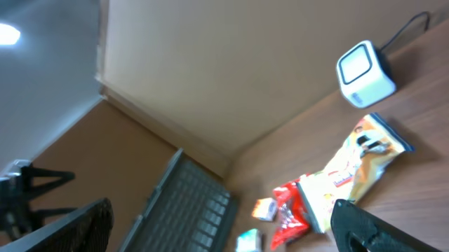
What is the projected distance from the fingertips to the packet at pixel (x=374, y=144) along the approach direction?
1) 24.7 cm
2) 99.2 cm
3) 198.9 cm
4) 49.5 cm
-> 1) 24.7 cm
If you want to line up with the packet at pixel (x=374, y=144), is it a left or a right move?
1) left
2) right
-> 2) right
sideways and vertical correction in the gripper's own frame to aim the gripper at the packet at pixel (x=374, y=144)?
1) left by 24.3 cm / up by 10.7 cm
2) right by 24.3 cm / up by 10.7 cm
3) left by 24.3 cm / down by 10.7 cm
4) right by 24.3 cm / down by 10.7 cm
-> 4) right by 24.3 cm / down by 10.7 cm
